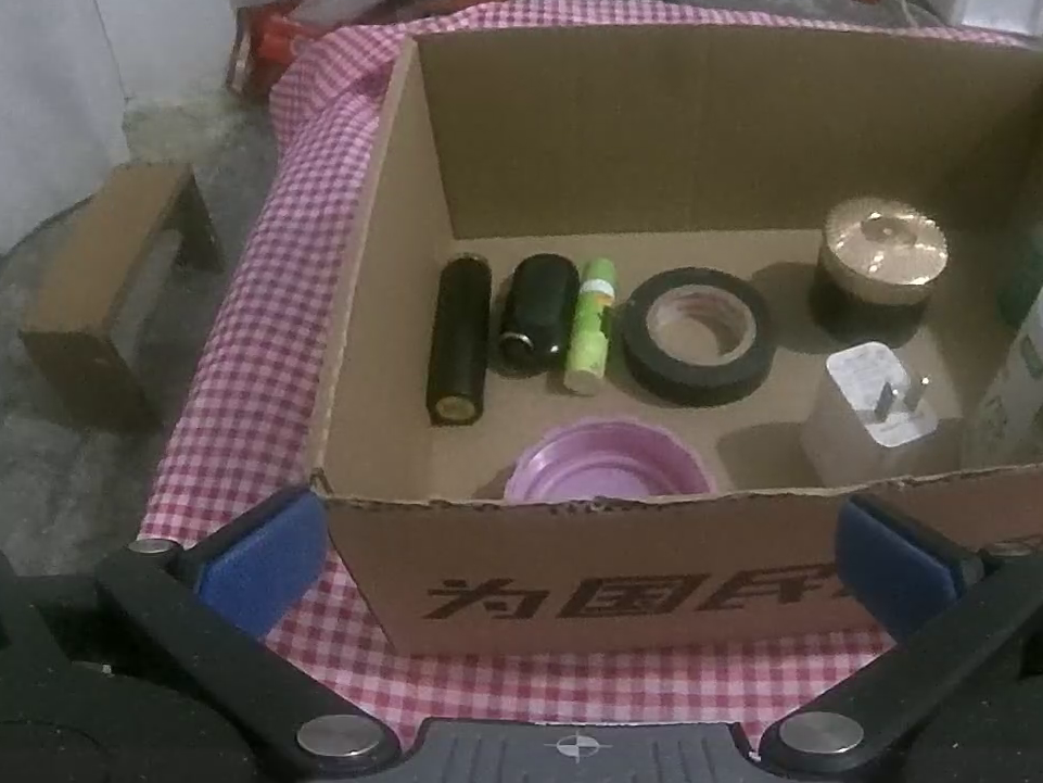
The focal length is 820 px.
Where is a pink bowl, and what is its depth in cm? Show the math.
Pixel: (607, 463)
Opposite edges: (515, 463), (695, 456)
Span in pixels = sqrt((695 - 515)**2 + (463 - 456)**2) = 180 px
Actual span ~ 6.4 cm
Distance from the camera = focal length * actual span / span in pixels = 820 * 6.4 / 180 = 29.2 cm
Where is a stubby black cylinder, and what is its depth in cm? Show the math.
Pixel: (542, 316)
Opposite edges: (502, 307), (571, 321)
Span in pixels = sqrt((571 - 502)**2 + (321 - 307)**2) = 70 px
Actual span ~ 3.0 cm
Distance from the camera = focal length * actual span / span in pixels = 820 * 3.0 / 70 = 35.1 cm
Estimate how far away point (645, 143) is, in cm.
36.3
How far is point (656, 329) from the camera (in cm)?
34.1
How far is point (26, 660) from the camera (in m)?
0.06
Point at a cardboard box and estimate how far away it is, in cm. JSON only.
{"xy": [688, 598], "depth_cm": 22.2}
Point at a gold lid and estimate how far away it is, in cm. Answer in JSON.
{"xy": [883, 273], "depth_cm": 32.6}
